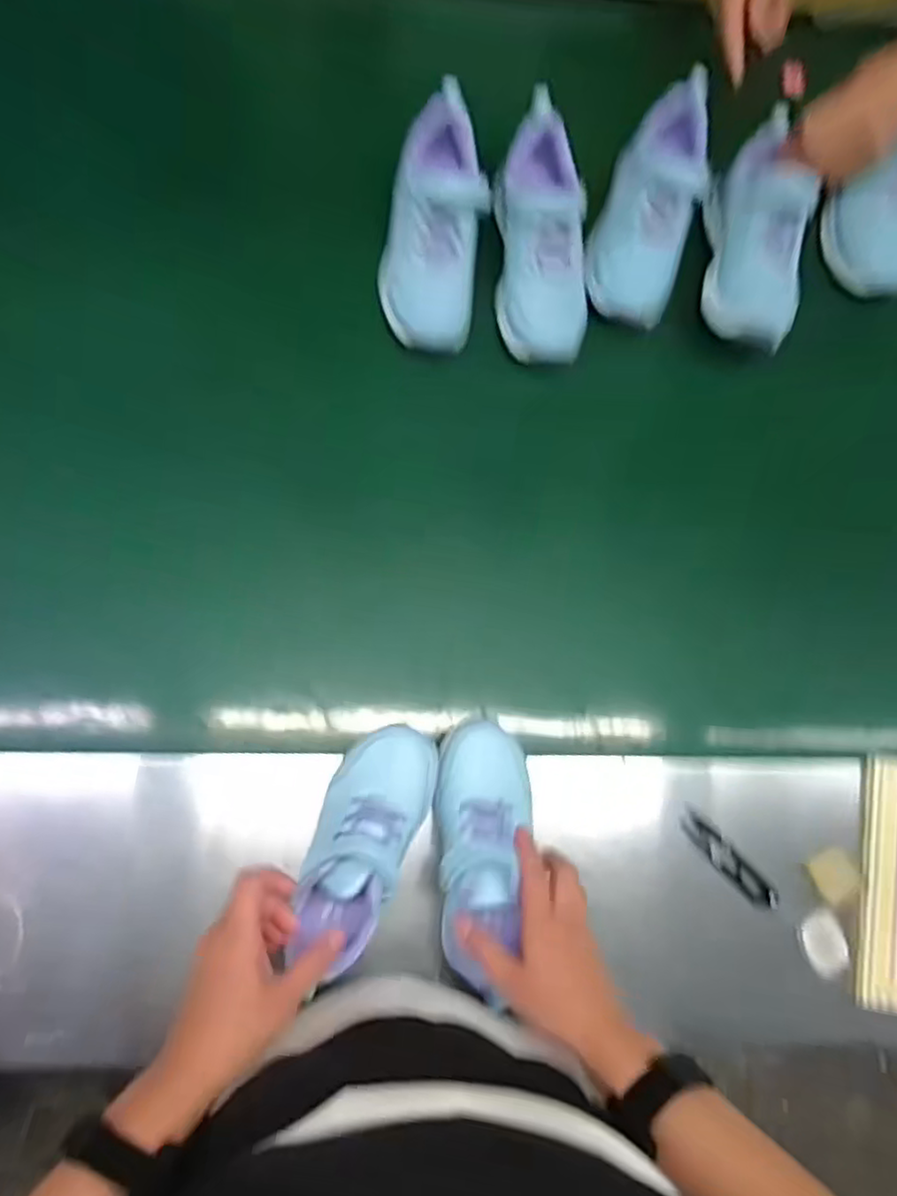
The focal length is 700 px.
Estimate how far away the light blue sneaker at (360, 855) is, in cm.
53.9
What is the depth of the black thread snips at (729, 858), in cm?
61.1
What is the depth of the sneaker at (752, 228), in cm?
64.5
